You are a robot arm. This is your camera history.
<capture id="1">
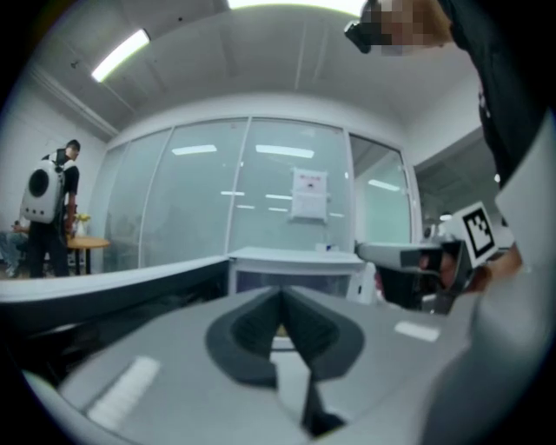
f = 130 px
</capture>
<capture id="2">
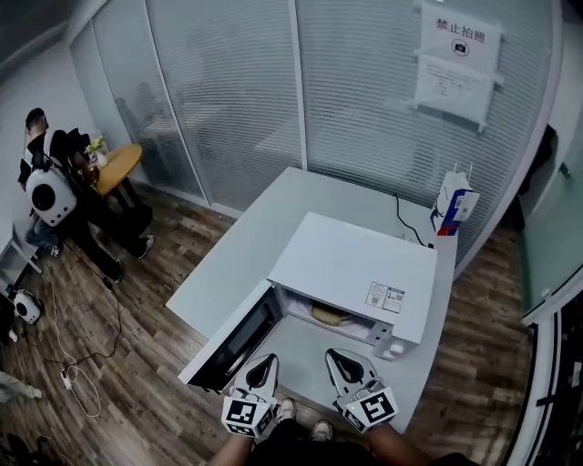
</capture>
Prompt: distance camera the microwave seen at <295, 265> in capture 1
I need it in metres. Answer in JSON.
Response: {"answer_m": 0.275}

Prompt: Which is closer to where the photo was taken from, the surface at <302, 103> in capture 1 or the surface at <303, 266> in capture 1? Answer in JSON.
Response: {"answer": "surface at <303, 266> in capture 1"}

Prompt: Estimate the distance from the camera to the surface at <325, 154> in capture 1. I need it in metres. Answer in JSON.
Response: {"answer_m": 1.172}

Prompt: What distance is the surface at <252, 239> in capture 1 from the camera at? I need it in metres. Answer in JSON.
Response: {"answer_m": 1.054}

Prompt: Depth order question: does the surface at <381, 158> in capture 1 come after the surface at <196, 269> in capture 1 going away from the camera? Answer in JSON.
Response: {"answer": true}

